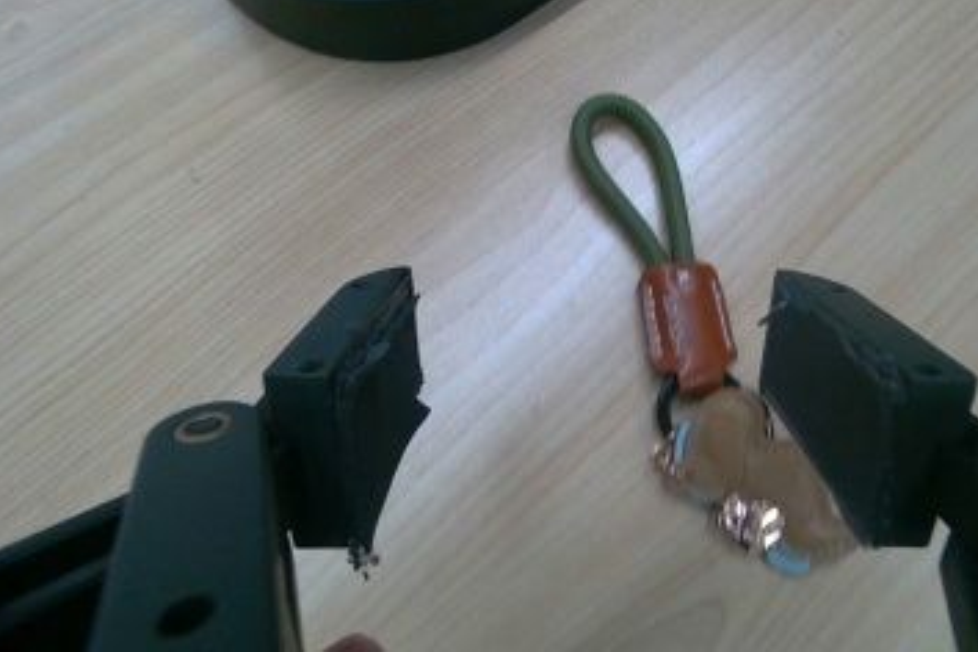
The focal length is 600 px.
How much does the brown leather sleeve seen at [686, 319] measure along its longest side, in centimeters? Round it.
4

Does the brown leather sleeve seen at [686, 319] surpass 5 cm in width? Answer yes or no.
No

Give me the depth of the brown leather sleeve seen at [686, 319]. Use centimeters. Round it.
18

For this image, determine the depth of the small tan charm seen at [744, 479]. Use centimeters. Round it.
17

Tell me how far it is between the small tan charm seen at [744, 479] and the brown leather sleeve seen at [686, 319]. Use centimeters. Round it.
5

